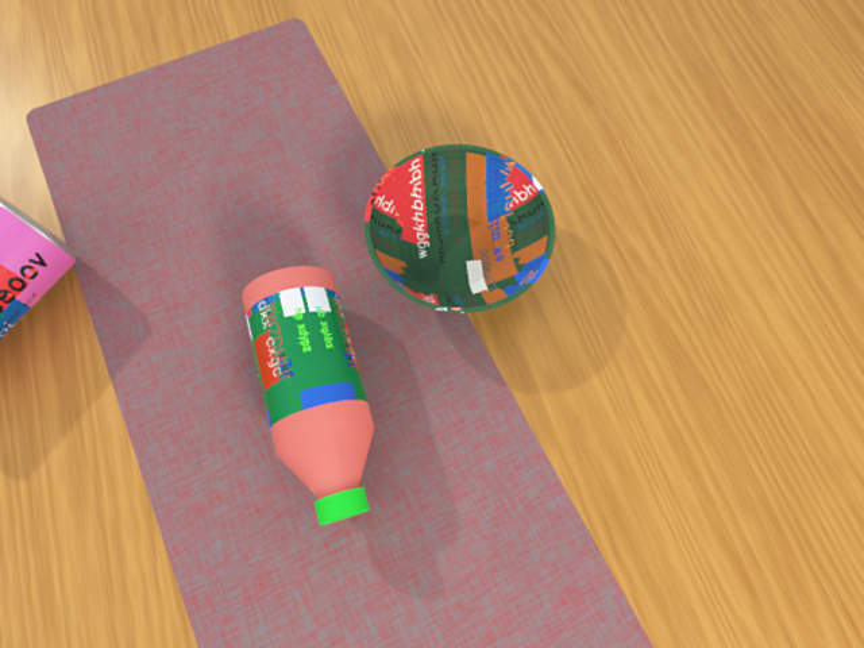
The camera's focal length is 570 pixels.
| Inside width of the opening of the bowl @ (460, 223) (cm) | 12 |
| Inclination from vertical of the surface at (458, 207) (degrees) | 47 |
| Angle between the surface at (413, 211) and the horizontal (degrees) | 46 |
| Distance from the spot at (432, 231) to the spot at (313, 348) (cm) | 14 |
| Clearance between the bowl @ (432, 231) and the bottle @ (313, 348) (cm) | 3 |
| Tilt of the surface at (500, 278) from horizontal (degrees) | 46 |
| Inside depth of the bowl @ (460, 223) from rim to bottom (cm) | 4 |
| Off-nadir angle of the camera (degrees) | 20 |
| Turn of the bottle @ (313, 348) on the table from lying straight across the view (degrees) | 73 |
